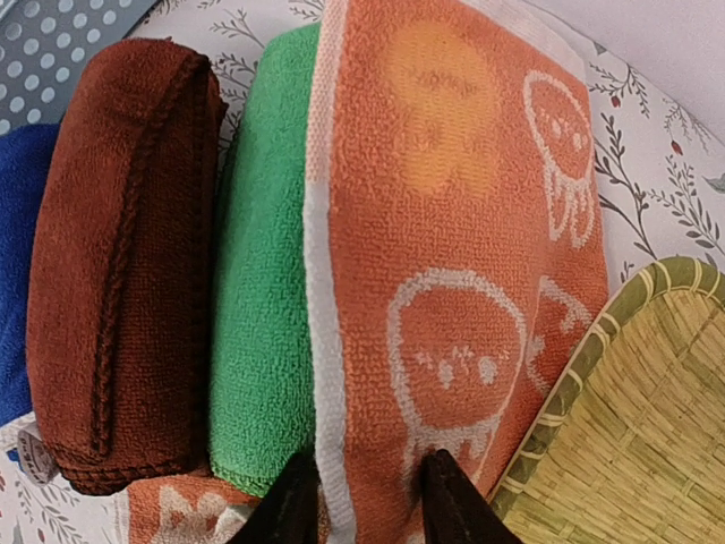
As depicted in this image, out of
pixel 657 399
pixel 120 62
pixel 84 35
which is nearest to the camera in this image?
pixel 120 62

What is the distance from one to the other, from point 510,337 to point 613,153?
124 mm

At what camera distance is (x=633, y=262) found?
0.145 metres

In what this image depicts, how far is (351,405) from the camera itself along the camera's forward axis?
0.073 m

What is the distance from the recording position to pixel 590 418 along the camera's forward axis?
0.119 meters

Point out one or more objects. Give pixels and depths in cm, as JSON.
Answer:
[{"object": "orange towel", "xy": [453, 228], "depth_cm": 9.4}, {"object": "green towel", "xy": [262, 295], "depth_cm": 9.1}, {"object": "maroon towel", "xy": [119, 261], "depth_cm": 8.6}]

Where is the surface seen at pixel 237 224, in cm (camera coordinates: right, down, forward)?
(-3.5, -1.2, 10.3)

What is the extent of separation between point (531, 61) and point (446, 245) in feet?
0.278

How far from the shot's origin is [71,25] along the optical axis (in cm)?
14.1

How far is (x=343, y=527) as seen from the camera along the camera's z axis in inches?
2.81

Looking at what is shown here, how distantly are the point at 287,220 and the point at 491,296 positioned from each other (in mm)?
55

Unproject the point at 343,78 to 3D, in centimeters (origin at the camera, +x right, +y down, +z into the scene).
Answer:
(-0.5, -4.6, 8.5)

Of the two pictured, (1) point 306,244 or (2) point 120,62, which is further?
(2) point 120,62

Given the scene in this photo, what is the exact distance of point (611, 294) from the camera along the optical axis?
14.2cm

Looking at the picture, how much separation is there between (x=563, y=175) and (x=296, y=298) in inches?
3.93

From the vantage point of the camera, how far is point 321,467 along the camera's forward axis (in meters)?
0.069

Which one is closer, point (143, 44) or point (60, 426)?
point (60, 426)

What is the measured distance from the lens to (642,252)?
0.476 feet
